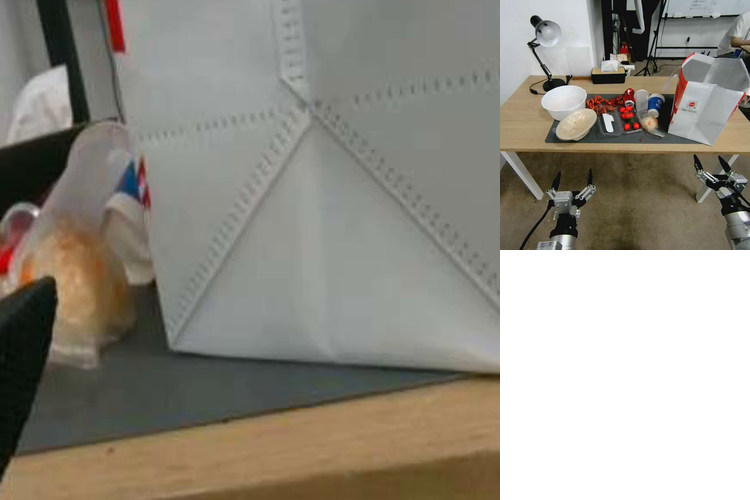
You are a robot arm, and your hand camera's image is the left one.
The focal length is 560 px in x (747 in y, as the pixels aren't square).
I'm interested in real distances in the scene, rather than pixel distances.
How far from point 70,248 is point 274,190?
142mm

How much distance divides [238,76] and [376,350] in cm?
10.6

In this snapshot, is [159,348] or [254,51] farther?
[159,348]

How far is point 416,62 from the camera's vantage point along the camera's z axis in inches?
8.18

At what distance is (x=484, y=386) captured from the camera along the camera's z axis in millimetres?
207

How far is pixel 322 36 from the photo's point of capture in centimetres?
22.6

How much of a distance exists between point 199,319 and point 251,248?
4.2 centimetres

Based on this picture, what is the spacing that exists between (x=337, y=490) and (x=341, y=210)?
0.289 feet

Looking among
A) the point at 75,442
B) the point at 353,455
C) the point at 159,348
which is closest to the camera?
the point at 353,455

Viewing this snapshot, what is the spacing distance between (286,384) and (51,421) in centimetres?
11.8

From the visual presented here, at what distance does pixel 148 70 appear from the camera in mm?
263

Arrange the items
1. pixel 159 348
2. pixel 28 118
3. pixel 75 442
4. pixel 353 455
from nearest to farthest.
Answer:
pixel 353 455 → pixel 75 442 → pixel 159 348 → pixel 28 118

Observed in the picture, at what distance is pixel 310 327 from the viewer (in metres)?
0.25

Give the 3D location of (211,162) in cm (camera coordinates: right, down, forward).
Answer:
(-1.9, -3.0, 26.1)

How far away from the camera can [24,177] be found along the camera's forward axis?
0.75 meters

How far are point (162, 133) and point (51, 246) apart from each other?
0.341 ft

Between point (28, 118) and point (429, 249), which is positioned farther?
point (28, 118)

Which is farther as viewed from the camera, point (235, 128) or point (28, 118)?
point (28, 118)

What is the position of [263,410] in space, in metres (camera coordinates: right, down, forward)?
(0.005, 0.050, 0.231)

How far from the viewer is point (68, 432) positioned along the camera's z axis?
10.04 inches

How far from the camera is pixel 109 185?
461 mm

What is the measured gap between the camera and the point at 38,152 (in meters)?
0.74

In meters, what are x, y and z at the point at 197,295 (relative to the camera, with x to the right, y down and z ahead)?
(-0.027, 0.017, 0.280)
